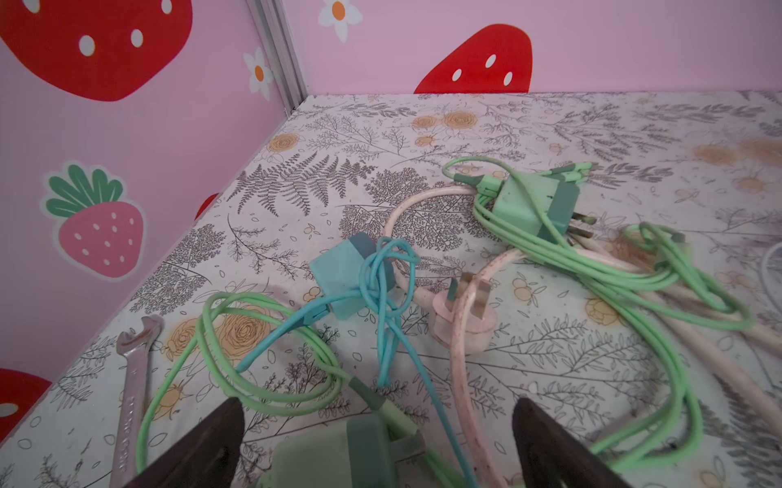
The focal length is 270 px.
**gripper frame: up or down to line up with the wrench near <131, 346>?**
It's down.

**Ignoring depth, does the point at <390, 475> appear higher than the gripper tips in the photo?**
No.

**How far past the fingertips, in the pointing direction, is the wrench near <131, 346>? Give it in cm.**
The wrench near <131, 346> is 8.3 centimeters ahead.

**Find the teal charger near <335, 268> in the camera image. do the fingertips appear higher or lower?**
The fingertips are lower in the camera image.

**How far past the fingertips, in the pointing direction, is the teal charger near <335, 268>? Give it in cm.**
The teal charger near <335, 268> is 9.6 centimeters ahead.

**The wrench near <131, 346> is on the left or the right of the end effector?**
Left, as far as I can tell.

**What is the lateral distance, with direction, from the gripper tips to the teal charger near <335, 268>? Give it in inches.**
1.1 inches left or so.

